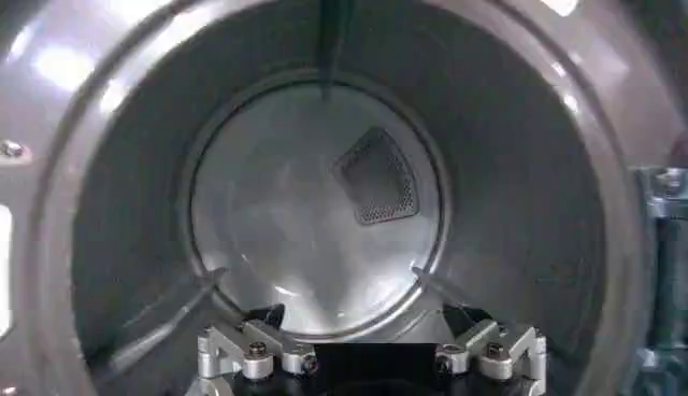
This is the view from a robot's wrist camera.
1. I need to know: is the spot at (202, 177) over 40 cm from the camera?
Yes
